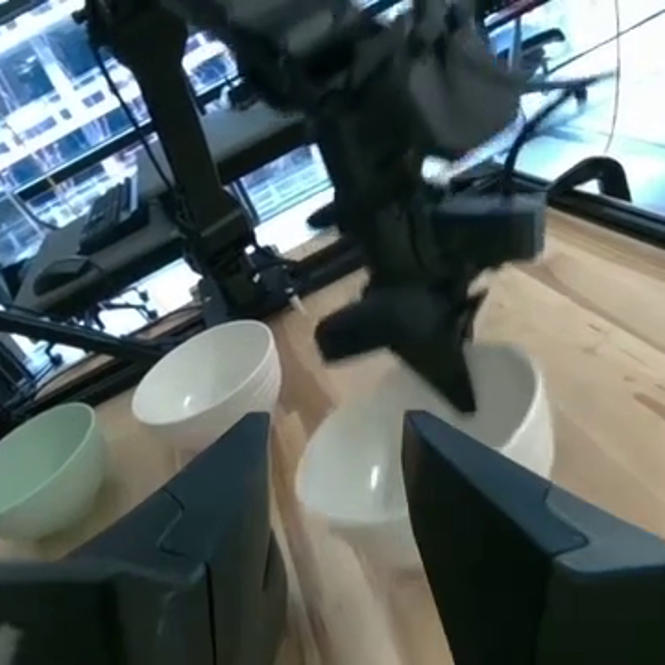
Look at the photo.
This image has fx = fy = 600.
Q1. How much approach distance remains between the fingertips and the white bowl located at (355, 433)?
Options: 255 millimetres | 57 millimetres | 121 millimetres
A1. 255 millimetres

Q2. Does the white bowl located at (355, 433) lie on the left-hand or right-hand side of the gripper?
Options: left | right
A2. right

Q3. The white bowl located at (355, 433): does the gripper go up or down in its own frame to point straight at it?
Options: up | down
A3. down

